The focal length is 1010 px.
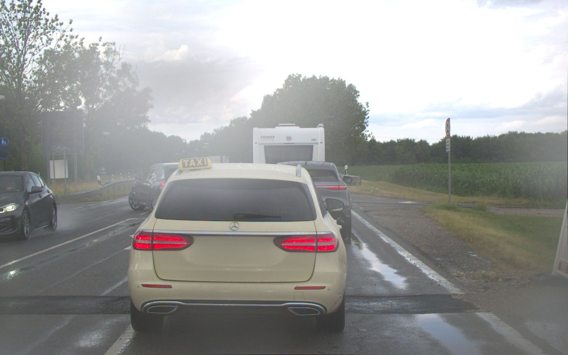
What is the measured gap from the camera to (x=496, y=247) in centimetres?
1831

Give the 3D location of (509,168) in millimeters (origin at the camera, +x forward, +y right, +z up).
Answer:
(51450, 11528, 265)

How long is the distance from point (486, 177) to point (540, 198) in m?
8.35

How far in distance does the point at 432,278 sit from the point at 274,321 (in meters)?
5.91

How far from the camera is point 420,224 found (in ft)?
84.1

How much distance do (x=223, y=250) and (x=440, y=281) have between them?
5.55 meters

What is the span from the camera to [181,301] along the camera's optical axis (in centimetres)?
767

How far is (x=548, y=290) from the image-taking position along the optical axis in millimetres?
11672

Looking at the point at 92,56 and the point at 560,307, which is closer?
the point at 560,307

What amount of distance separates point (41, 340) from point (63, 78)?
54506 mm

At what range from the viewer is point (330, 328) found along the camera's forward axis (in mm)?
7751

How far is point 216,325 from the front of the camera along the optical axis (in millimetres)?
7668

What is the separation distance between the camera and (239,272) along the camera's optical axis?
7.69m

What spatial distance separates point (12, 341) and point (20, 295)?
3112mm

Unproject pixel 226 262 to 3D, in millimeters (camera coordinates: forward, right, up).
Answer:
(7765, -429, -675)

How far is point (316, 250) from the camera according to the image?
25.4 feet

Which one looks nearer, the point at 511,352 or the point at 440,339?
the point at 511,352

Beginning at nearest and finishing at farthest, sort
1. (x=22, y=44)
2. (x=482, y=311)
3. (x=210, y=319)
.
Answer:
1. (x=210, y=319)
2. (x=482, y=311)
3. (x=22, y=44)

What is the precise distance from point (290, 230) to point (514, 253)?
33.9 ft

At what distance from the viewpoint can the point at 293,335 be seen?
8399mm

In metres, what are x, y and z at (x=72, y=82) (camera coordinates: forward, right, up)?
(64.28, -13.26, 5.79)

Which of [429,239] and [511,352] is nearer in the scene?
[511,352]

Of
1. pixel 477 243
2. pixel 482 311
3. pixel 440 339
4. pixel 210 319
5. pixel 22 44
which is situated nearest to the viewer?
pixel 210 319
